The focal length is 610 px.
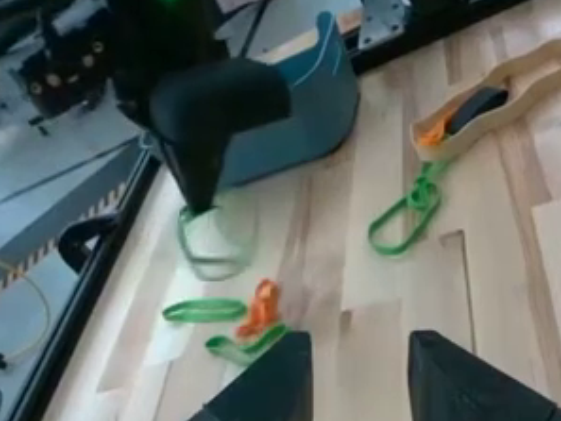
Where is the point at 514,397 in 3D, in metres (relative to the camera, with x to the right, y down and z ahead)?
(0.030, 0.024, 0.076)

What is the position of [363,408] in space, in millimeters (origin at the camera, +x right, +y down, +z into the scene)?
(47, 111, 335)

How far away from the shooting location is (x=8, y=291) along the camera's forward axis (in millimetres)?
3004

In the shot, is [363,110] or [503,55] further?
[363,110]

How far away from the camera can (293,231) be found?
501 millimetres

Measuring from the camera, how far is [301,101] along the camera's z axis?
0.52 m

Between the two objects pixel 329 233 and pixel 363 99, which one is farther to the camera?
pixel 363 99

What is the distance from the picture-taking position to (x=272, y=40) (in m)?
3.48

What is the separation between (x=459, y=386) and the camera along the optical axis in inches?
3.12

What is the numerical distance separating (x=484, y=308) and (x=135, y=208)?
44.8cm

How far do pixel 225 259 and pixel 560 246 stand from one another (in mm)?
276

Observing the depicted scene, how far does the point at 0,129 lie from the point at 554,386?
581.7 cm

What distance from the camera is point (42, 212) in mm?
3550

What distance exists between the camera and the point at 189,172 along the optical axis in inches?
14.53

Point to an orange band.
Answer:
[265, 304]

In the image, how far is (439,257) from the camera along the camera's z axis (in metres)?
0.39

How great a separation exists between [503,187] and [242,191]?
0.27m

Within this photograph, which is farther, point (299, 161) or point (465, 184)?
point (299, 161)
